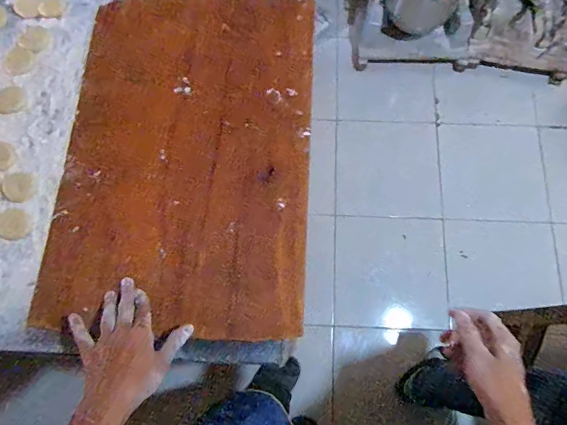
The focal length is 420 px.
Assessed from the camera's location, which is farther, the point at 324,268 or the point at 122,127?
the point at 324,268

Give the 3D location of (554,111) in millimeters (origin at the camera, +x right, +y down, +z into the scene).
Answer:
(1082, -403, 1629)

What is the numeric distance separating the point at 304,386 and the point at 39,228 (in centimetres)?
102.3

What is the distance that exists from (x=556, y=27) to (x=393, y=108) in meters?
0.669

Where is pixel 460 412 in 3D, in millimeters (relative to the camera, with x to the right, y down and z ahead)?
(203, 230, 471)

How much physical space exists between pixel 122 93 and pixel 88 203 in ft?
0.606

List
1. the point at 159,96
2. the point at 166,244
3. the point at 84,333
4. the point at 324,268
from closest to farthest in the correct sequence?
1. the point at 84,333
2. the point at 166,244
3. the point at 159,96
4. the point at 324,268

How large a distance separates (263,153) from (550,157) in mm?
1348

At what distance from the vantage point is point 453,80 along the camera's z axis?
1634 millimetres

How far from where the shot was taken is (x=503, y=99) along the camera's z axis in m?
1.624

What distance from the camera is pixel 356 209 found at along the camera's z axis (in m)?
1.515

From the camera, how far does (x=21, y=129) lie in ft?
2.156

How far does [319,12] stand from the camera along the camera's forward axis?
5.810 feet

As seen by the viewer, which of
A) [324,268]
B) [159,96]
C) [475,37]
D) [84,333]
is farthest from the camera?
[475,37]

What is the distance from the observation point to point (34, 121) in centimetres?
66.4

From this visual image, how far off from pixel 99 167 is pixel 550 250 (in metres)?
1.402

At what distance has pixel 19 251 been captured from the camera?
0.613 m

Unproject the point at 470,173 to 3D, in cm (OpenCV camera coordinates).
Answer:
(69.7, -14.5, 153.2)

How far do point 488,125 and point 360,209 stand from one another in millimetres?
609

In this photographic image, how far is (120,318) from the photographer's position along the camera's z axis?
1.702 ft

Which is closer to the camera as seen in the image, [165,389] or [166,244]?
[165,389]

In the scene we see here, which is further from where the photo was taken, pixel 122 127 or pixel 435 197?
pixel 435 197

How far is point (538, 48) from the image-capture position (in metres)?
1.593
